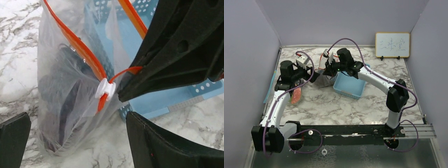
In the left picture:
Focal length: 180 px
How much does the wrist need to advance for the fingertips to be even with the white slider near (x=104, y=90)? Something like 1.6cm.
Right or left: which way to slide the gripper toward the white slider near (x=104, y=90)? Right for the white slider near (x=104, y=90).
